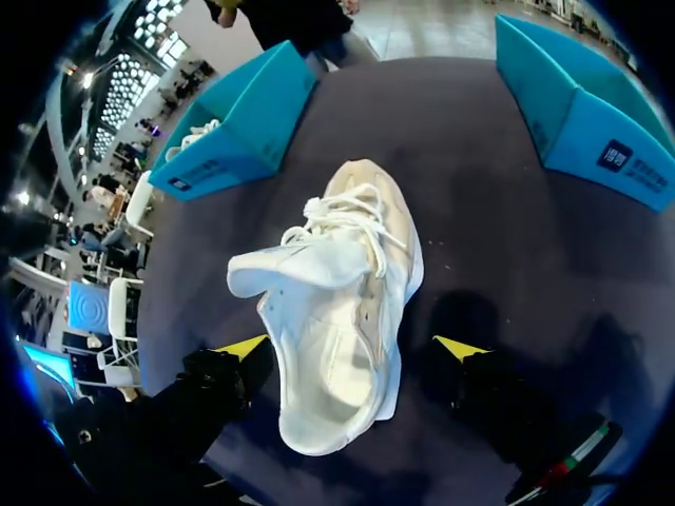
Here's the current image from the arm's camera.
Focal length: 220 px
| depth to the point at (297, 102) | 14.0 in |
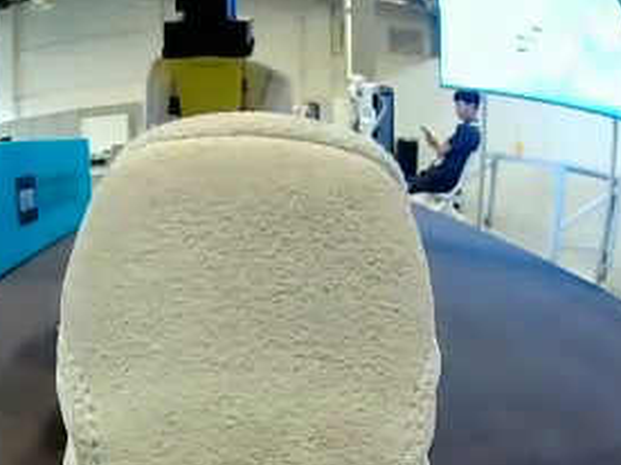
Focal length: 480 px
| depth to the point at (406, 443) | 2.5 in |
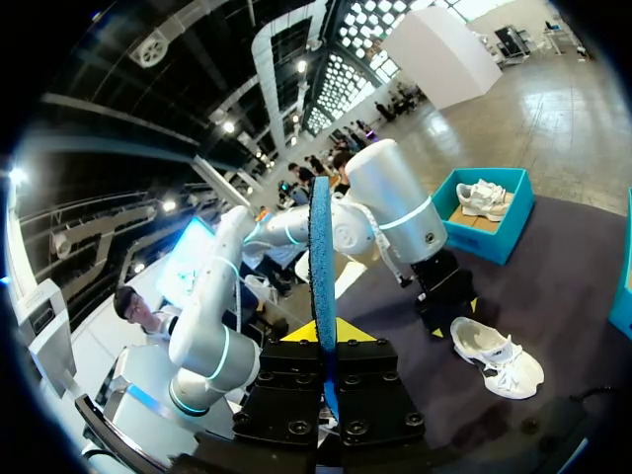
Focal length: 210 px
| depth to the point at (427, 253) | 11.5 in |
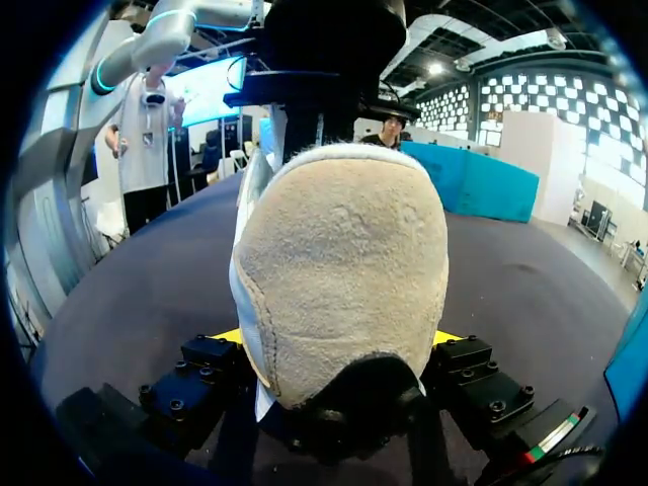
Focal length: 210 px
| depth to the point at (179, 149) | 78.2 in |
